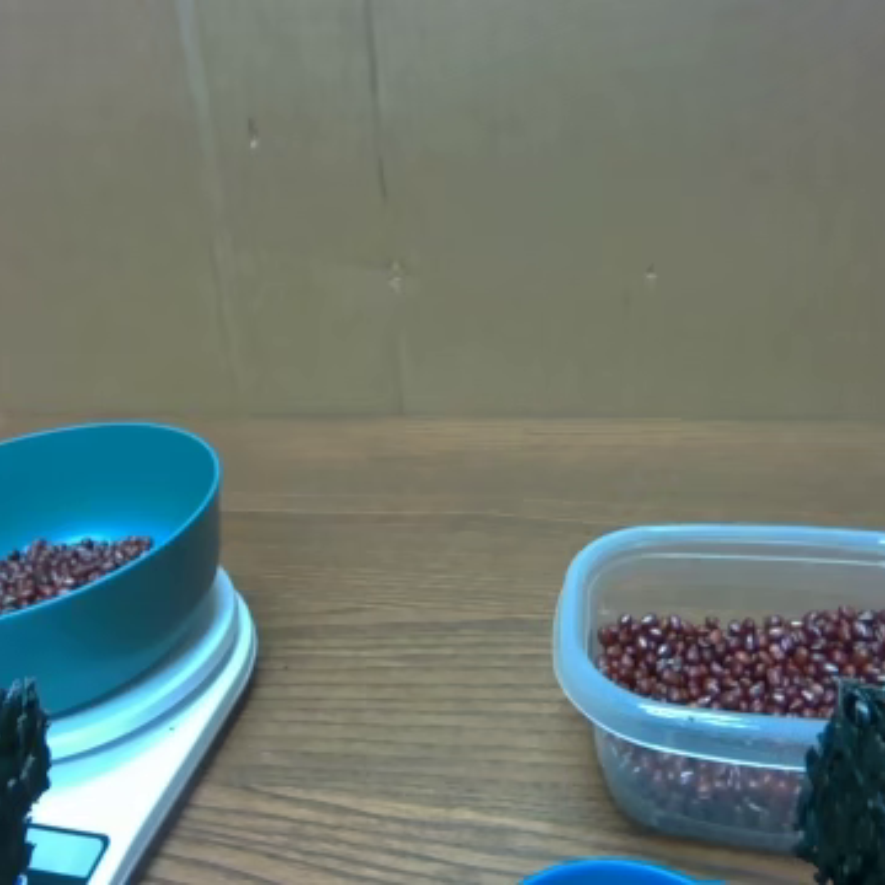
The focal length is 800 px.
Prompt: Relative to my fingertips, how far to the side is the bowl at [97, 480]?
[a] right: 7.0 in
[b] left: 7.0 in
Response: [b] left: 7.0 in

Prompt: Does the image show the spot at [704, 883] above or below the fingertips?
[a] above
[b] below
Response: [b] below

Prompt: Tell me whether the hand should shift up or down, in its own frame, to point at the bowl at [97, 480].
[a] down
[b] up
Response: [a] down

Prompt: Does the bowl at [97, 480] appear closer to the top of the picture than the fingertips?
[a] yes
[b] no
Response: [a] yes

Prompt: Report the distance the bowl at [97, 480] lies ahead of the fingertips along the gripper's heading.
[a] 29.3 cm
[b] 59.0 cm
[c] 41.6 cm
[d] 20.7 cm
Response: [a] 29.3 cm

